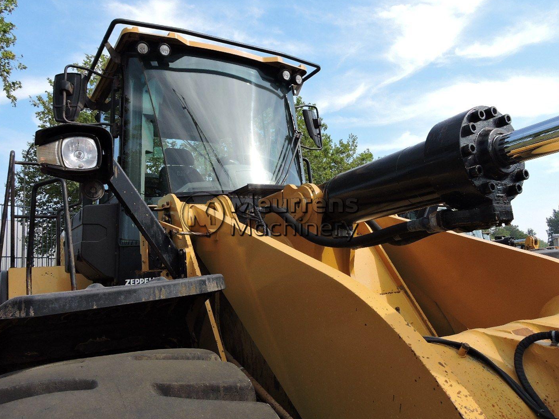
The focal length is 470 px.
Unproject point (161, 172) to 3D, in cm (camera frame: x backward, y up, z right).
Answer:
(-335, 27, -84)

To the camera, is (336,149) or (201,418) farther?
(336,149)

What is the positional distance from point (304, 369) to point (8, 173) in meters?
2.15

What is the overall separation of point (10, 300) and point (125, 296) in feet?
1.14

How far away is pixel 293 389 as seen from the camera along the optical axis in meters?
1.85

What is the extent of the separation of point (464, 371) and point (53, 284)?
3.19 meters

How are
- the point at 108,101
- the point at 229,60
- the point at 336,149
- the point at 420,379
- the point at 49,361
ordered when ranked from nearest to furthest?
1. the point at 420,379
2. the point at 49,361
3. the point at 229,60
4. the point at 108,101
5. the point at 336,149

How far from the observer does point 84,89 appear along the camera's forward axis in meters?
3.42

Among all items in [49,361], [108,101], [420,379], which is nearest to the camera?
[420,379]

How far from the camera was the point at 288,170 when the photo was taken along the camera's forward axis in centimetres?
381

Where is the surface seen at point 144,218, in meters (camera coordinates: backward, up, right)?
(-2.36, -0.04, -0.68)

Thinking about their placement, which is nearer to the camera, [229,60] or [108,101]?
[229,60]

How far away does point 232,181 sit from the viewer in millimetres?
3377

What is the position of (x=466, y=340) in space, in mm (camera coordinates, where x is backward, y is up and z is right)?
(-1886, -528, 752)

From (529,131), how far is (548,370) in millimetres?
872

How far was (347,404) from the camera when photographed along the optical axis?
162cm

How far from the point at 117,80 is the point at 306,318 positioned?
2733mm

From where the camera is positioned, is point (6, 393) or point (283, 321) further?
point (283, 321)

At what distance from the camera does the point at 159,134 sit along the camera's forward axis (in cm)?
340

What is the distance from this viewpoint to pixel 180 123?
3.40m

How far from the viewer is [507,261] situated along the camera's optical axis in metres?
2.86

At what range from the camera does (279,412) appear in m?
1.97

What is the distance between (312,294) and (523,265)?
65.0 inches
